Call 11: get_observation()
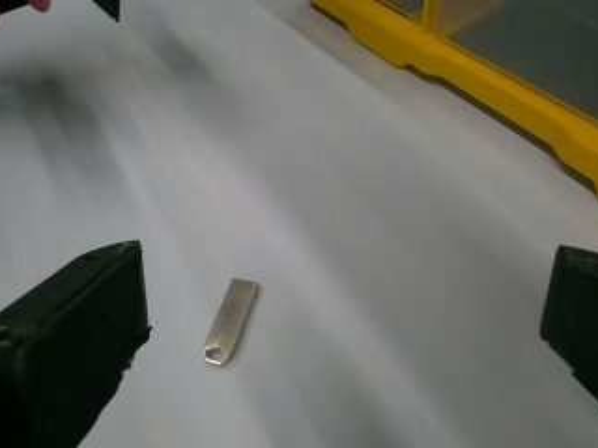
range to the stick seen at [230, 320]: 17.3 centimetres
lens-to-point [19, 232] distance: 22.4 centimetres
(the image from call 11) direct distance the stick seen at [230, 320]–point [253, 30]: 23.9 centimetres
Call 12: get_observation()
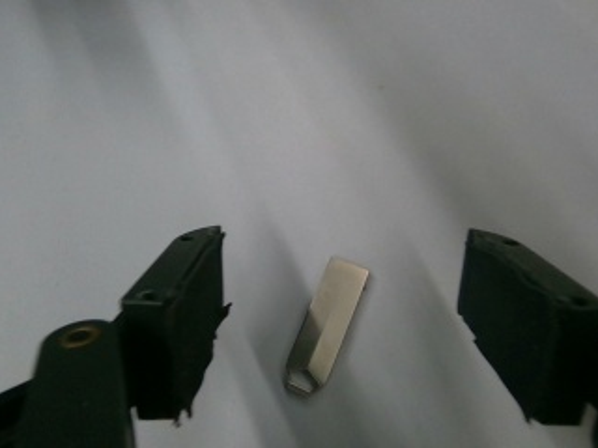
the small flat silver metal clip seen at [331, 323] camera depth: 11.4 centimetres
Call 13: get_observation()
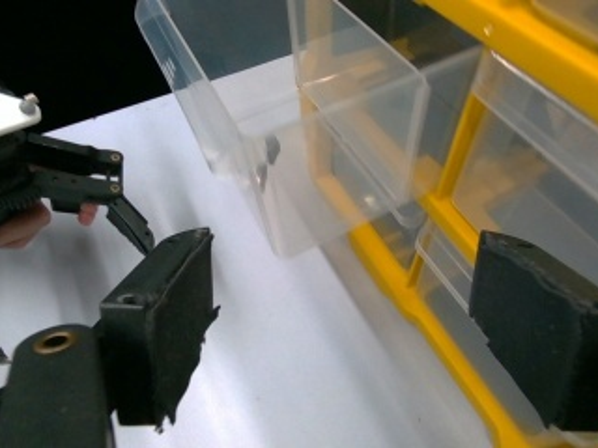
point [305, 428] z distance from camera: 25.6 centimetres
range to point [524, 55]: 12.6 centimetres
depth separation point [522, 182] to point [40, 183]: 8.0 centimetres
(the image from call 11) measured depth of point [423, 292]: 17.1 centimetres
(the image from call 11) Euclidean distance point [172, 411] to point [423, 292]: 11.2 centimetres
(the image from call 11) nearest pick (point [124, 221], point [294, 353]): point [294, 353]
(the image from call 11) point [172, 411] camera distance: 15.7 centimetres
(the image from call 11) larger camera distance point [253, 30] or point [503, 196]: point [253, 30]
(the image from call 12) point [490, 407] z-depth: 10.4 centimetres
